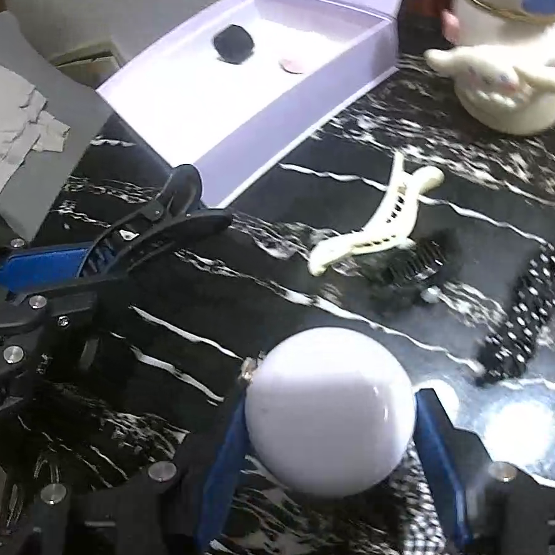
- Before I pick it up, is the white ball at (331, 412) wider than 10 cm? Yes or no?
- No.
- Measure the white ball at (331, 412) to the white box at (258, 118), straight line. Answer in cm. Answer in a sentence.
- Measured point to point, the white ball at (331, 412) and the white box at (258, 118) are 23.2 cm apart.
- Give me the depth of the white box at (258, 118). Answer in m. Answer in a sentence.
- The z-distance from the camera to the white box at (258, 118) is 0.257 m.
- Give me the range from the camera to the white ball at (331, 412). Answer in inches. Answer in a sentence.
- The estimated depth of the white ball at (331, 412) from the camera is 3.8 in.
